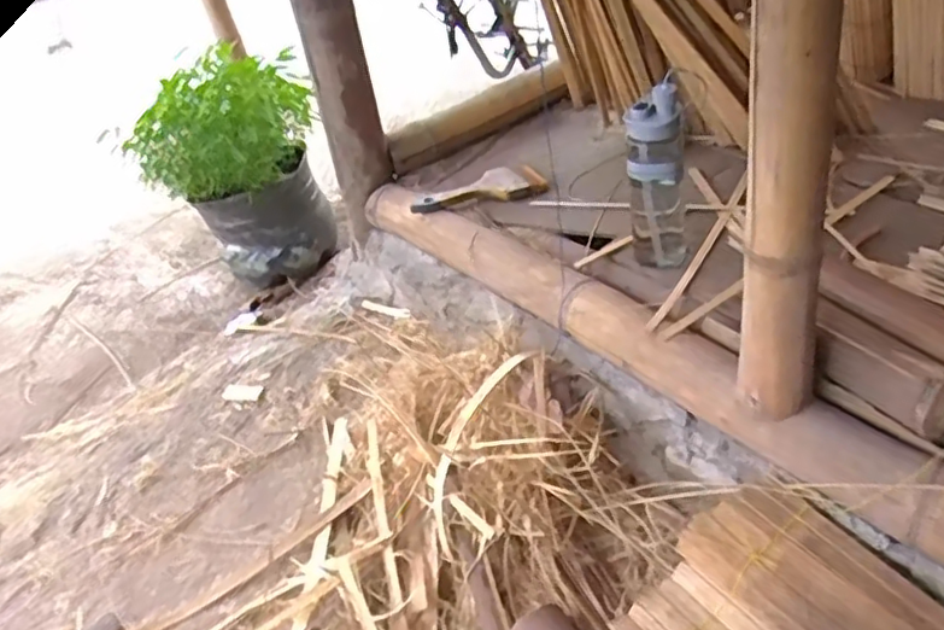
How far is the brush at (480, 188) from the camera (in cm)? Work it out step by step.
Edges: (411, 204), (548, 184)
Actual size across the line of sight ≈ 22.7 cm
Apparent size = √((548 - 411)² + (204 - 184)²) = 138 px
Focal length ≈ 740 px
Distance = focal length × actual size / apparent size = 740 × 22.7 / 138 = 121.7 cm
